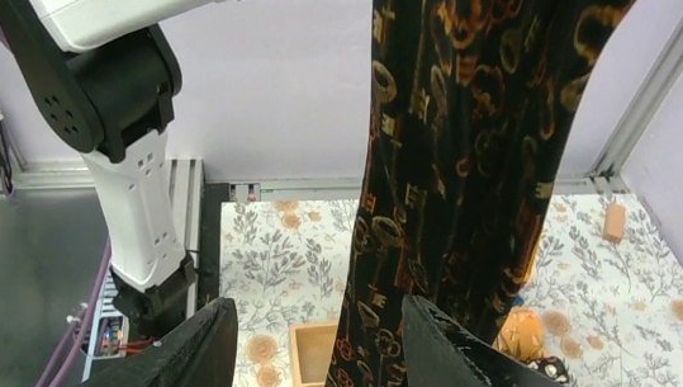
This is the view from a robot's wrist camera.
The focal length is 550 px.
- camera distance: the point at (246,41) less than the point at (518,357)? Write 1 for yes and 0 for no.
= 0
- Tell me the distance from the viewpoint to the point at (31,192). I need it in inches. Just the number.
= 32.8
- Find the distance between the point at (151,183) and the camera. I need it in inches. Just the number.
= 18.9
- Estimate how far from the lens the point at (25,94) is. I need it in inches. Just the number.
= 30.5
